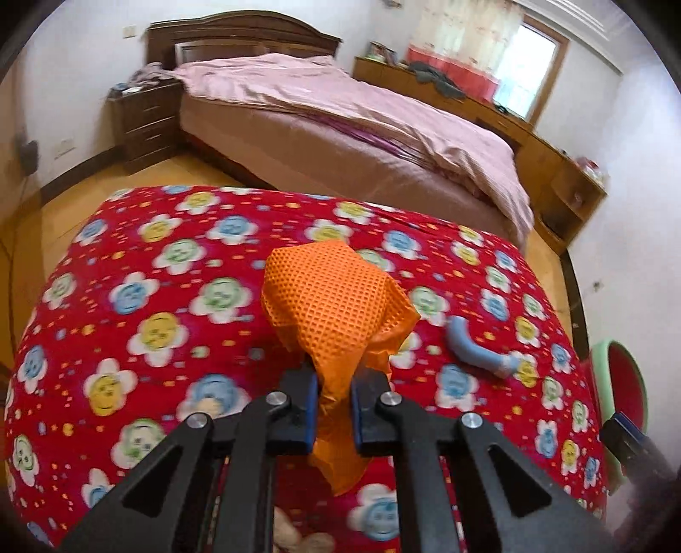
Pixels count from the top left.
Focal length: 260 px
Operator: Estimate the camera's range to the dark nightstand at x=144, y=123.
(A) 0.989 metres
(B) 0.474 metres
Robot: (A)
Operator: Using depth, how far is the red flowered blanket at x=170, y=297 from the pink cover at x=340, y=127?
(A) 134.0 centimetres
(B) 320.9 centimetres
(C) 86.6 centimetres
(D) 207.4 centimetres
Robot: (C)
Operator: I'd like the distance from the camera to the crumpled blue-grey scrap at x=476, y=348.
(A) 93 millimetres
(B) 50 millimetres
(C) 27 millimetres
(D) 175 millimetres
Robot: (D)
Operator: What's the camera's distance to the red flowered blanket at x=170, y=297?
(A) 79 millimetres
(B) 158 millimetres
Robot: (B)
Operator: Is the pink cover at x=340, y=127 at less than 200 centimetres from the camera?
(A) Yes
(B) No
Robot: (A)
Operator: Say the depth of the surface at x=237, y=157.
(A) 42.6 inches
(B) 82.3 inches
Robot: (A)
